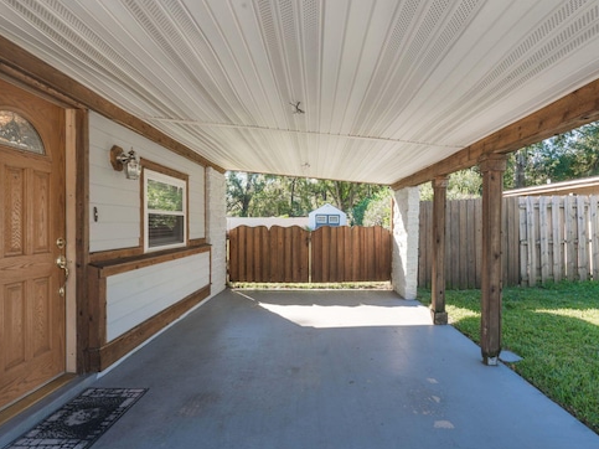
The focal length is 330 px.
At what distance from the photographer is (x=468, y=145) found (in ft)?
11.5

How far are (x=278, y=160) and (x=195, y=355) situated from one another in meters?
3.06

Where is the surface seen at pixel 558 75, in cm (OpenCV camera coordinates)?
(157, -90, 186)

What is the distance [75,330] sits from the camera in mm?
2973

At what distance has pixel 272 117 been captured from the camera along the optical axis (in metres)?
3.20

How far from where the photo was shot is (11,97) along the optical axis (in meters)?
2.48

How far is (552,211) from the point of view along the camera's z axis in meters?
6.22

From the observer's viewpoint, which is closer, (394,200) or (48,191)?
(48,191)

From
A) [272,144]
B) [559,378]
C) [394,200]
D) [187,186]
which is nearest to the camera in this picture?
[559,378]

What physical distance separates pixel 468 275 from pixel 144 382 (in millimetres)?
5900

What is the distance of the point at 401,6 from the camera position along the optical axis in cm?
148

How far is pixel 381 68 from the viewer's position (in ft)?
6.72

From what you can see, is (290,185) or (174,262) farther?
(290,185)

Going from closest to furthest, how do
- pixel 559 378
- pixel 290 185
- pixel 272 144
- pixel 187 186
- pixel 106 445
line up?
1. pixel 106 445
2. pixel 559 378
3. pixel 272 144
4. pixel 187 186
5. pixel 290 185

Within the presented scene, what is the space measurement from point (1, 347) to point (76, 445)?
84cm

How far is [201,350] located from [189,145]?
2.76 m

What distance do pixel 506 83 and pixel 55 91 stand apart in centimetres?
320

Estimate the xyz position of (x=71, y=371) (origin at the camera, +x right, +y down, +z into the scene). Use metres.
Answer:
(-1.90, 1.24, 3.00)

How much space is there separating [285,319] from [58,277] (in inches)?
110

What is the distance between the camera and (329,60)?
201 cm

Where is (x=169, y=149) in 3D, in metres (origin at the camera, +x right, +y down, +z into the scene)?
(-1.70, -1.00, 4.61)

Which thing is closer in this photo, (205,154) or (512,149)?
(512,149)

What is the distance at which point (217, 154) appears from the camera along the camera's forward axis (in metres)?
5.33
